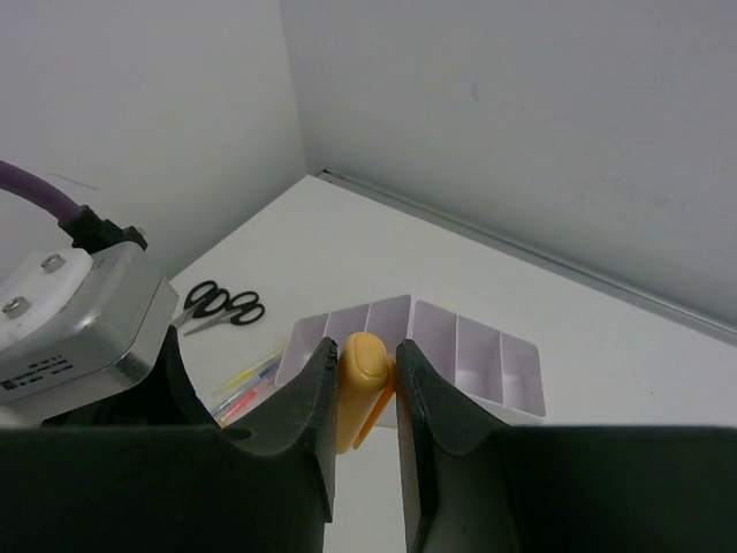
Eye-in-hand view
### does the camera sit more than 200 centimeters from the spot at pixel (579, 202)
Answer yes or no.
No.

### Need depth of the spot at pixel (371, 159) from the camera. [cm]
The camera is 86.7 centimeters from the spot at pixel (371, 159).

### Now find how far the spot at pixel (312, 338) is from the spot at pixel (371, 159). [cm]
I get 44.4 centimeters.

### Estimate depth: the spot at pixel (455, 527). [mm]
60 millimeters from the camera.

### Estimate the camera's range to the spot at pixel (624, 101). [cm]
The camera is 55.4 centimeters from the spot at pixel (624, 101).

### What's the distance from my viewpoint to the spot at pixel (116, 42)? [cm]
Approximately 58.8 centimeters.

